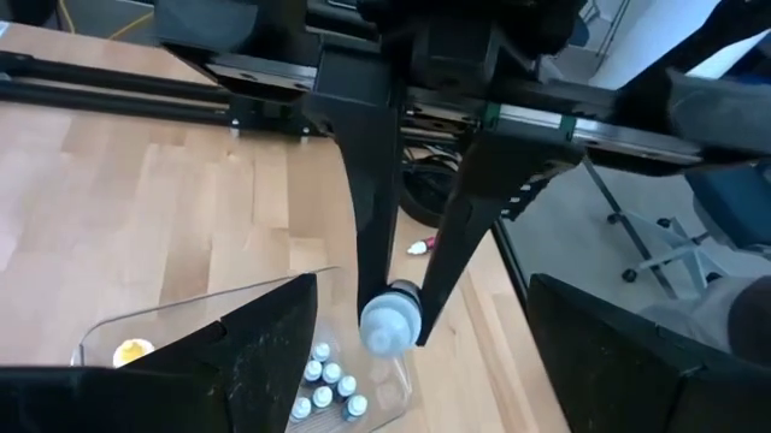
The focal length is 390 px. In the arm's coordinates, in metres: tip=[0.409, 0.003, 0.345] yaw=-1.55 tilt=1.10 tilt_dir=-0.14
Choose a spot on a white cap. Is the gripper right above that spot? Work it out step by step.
White cap: pixel (389, 328)
Going straight down, the gripper lands at: (403, 318)
Offset right in the picture ≈ -0.004 m
Offset up in the picture ≈ -0.004 m
Picture right, in the arm's axes = (cos(yaw), sin(yaw)) = (cos(-1.55), sin(-1.55)) = (0.021, -1.000)
Picture up, in the arm's axes = (-sin(yaw), cos(yaw)) = (1.000, 0.021)
Move = offset right × picture right + offset up × picture up = -0.004 × (0.021, -1.000) + (-0.004) × (1.000, 0.021) = (-0.004, 0.004) m
New position = tip + move = (0.409, 0.003) + (-0.004, 0.004) = (0.405, 0.007) m
Length of the move = √((-0.004)² + 0.004²) = 0.006 m
Lined up (within 0.02 m)? 0.006 < 0.02, so yes
